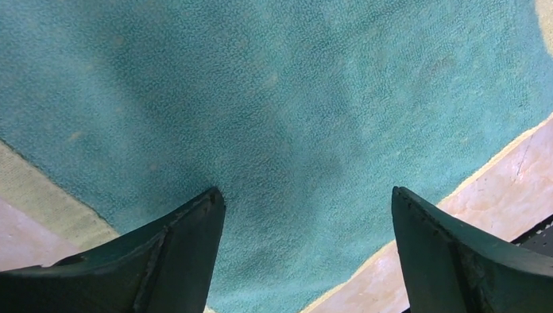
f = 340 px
(1) Which is at a greater distance from the camera, the spot at pixel column 123, row 50 or the spot at pixel column 146, row 202?
(1) the spot at pixel column 146, row 202 (2) the spot at pixel column 123, row 50
Solution: (1) the spot at pixel column 146, row 202
(2) Tell me the distance from the camera to the spot at pixel column 388, row 290.
(1) 3 inches (2) 15 inches (3) 5 inches (4) 9 inches
Solution: (4) 9 inches
(3) From the camera, how far is the spot at pixel column 481, row 100?
(1) 11 inches (2) 5 inches (3) 7 inches
Solution: (3) 7 inches
(4) Compare the depth of the spot at pixel column 284, row 150 and the spot at pixel column 88, row 148; which is closer to the camera?
(1) the spot at pixel column 284, row 150 (2) the spot at pixel column 88, row 148
Solution: (2) the spot at pixel column 88, row 148
(5) How far from the camera would you say the spot at pixel column 25, row 153 is?
(1) 2 inches (2) 5 inches
Solution: (2) 5 inches
